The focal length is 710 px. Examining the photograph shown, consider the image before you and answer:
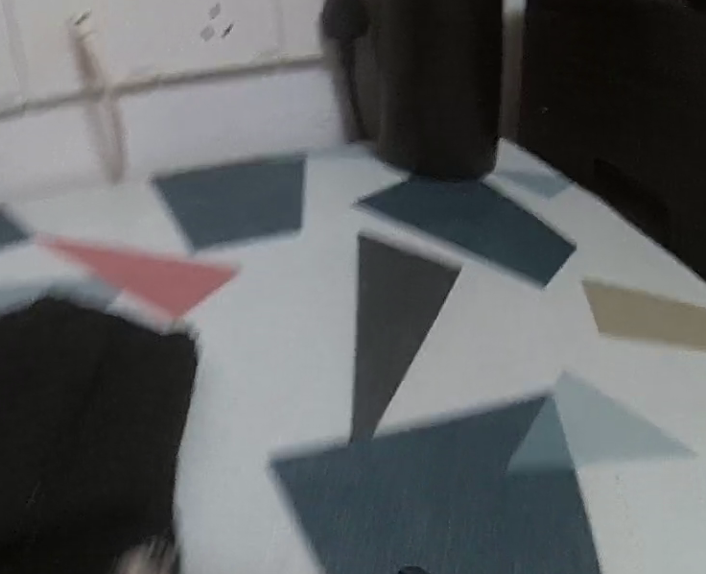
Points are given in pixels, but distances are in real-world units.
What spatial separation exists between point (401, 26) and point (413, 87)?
40mm

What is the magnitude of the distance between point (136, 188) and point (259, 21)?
14.1 centimetres

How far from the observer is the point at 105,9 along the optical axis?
41.3 cm

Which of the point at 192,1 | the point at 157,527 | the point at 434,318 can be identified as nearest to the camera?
the point at 157,527

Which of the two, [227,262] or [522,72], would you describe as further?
[522,72]

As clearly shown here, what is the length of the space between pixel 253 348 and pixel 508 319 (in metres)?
0.119

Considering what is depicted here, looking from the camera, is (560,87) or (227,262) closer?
(227,262)

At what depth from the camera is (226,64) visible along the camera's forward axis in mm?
463

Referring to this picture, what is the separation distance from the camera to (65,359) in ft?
0.812

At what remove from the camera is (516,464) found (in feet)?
0.820

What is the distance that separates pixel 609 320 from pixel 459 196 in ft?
0.466

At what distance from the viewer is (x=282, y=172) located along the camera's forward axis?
46.7 cm

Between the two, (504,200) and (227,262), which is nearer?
(227,262)

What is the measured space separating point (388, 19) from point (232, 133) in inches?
5.46

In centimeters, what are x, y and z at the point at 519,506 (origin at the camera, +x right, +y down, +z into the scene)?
(5.9, 7.1, 23.2)

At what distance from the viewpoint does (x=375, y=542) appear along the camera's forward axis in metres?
0.217

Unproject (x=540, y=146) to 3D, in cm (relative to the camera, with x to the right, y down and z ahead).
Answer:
(14.2, -10.6, 51.6)

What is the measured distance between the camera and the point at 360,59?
48.2cm

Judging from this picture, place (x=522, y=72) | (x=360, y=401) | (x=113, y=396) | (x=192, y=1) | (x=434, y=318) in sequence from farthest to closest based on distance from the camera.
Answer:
(x=522, y=72), (x=192, y=1), (x=434, y=318), (x=360, y=401), (x=113, y=396)

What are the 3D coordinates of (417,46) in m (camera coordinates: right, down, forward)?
(0.046, -0.148, 0.426)

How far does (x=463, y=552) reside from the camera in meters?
0.215

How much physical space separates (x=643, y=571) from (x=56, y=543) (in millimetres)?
185

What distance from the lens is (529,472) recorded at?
246 millimetres
